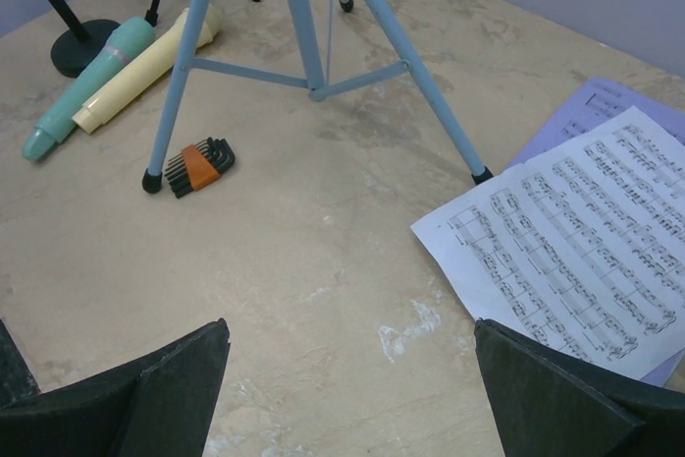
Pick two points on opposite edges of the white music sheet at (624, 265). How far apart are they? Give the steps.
Physical span: about 21.1 cm
Opposite edges: (546, 152), (681, 348)
Apparent span = sqrt((681 - 546)^2 + (348 - 152)^2) = 238 px
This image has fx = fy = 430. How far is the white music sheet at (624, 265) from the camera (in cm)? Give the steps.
Distance from the camera = focal length * physical span / apparent span = 430 * 21.1 / 238 = 38.1 cm
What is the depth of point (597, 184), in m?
0.423
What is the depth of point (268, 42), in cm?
58.5
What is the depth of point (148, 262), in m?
0.430
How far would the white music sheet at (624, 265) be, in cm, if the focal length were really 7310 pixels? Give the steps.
Distance from the camera = focal length * physical span / apparent span = 7310 * 21.1 / 238 = 648.1 cm
